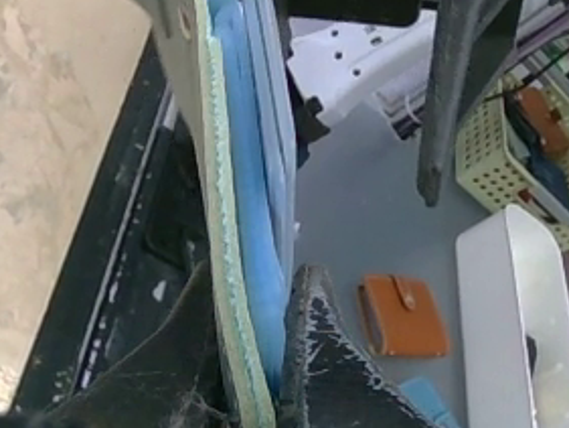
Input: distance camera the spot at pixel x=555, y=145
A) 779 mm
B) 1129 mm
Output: B
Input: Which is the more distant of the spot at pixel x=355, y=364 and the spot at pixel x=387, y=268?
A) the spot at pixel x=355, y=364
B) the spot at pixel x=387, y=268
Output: B
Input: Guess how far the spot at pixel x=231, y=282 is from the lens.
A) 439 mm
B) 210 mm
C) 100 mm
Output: C
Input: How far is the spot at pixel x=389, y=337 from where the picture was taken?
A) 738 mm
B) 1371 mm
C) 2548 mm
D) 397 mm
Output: A
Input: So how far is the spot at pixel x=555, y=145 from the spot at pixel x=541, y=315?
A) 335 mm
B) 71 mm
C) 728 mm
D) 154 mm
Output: A
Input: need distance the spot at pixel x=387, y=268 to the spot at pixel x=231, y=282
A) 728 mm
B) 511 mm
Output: A
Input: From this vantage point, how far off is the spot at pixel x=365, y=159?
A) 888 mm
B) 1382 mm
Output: A
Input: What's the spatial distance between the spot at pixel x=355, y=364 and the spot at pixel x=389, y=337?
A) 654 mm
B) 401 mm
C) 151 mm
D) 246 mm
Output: A
